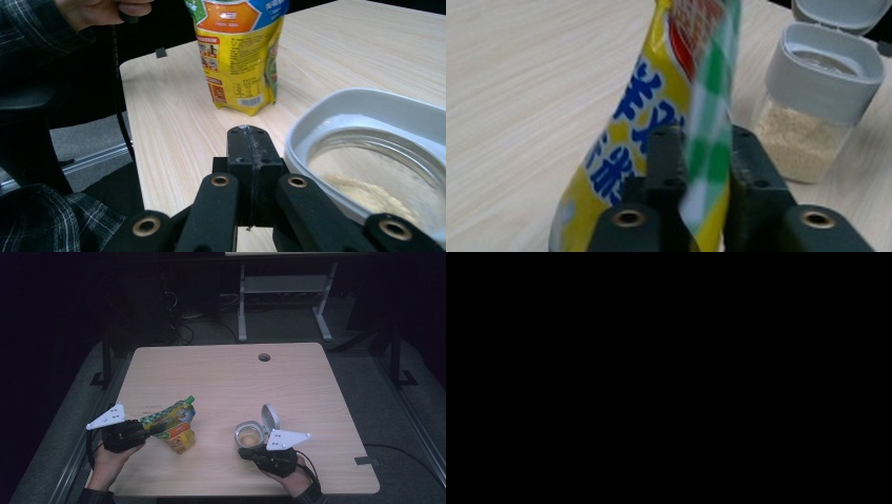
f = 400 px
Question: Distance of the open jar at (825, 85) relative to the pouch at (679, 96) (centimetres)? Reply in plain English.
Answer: Close to 18.5 centimeters.

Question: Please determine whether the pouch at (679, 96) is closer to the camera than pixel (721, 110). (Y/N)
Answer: N.

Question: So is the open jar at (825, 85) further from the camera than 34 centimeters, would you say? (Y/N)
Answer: N.

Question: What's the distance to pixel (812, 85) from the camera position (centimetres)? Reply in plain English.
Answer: Maybe 26.8 centimeters.

